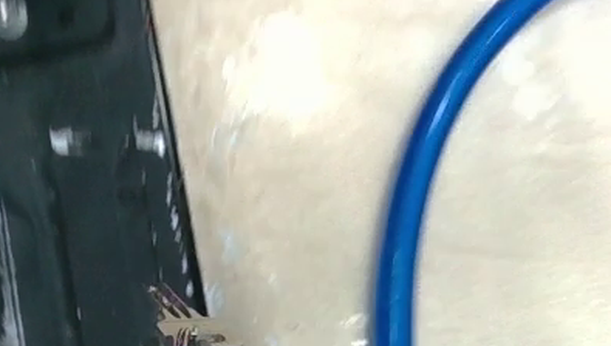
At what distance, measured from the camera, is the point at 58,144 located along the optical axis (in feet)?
0.740

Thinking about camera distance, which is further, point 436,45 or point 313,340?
point 436,45

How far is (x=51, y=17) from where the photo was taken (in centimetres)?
23.1

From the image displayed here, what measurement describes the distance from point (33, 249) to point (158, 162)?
0.171 ft

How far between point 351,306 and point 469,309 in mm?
37

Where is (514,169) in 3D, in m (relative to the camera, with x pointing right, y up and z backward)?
(0.067, 0.000, -0.237)

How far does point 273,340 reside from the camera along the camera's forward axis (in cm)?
21.9

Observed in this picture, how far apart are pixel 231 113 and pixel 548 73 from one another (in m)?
0.107

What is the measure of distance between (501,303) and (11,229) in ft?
0.539

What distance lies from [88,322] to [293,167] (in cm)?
8.6

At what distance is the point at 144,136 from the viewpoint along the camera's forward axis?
229 mm

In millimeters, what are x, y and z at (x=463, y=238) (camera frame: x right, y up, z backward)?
(50, -22, -231)

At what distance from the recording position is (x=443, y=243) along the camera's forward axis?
0.230m

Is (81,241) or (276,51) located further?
(276,51)

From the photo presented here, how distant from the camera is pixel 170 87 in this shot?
9.35 inches

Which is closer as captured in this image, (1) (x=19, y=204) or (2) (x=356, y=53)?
(1) (x=19, y=204)

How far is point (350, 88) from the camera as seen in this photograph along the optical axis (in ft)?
0.789

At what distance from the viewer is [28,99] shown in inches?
8.99

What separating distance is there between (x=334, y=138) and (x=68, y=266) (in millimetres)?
101

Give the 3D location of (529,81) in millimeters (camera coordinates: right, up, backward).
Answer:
(73, 30, -244)

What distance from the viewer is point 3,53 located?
22.7cm
